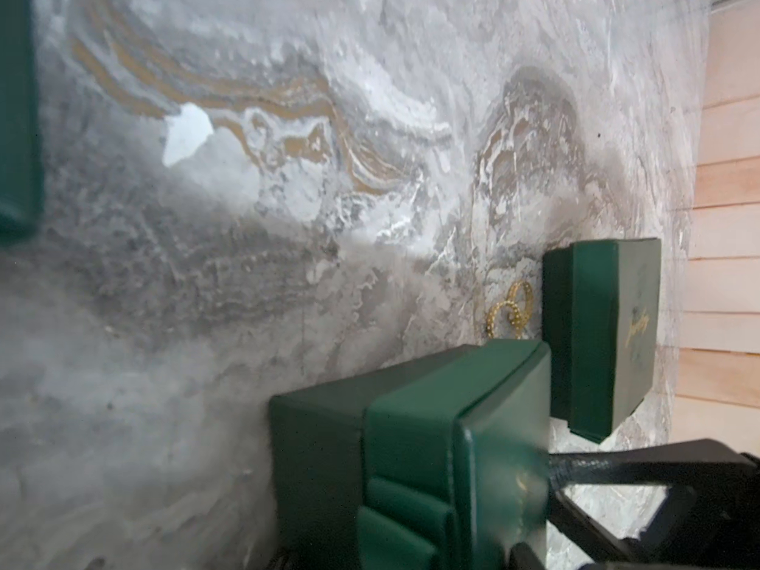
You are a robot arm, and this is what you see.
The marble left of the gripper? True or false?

false

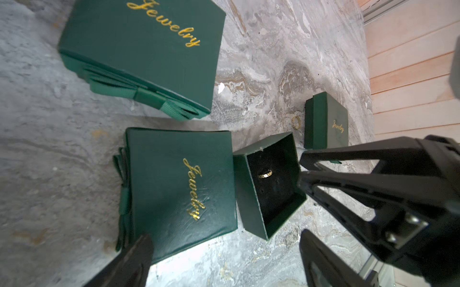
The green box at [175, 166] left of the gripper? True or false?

true

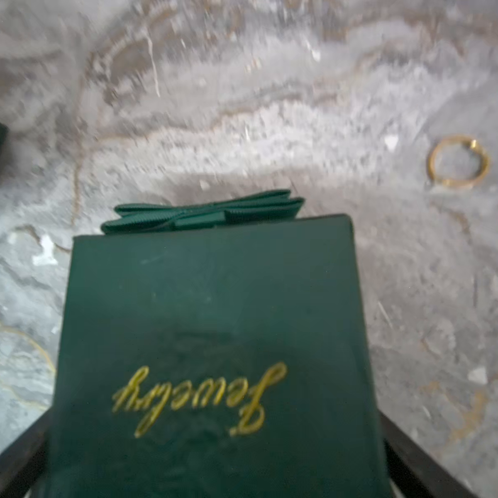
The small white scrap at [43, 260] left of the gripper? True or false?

true

